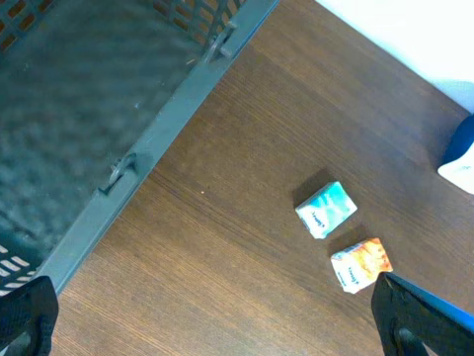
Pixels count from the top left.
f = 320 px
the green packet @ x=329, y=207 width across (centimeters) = 8
